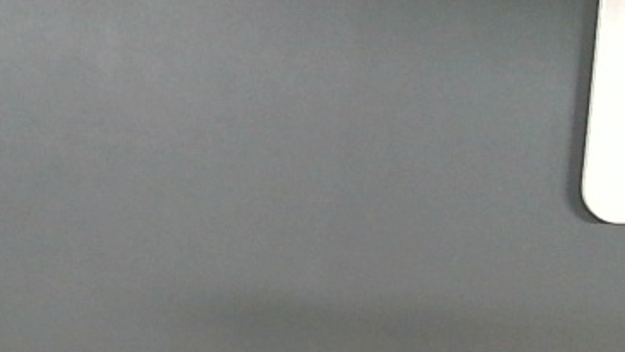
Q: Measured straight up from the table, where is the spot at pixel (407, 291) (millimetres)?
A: 0
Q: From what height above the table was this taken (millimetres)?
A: 604
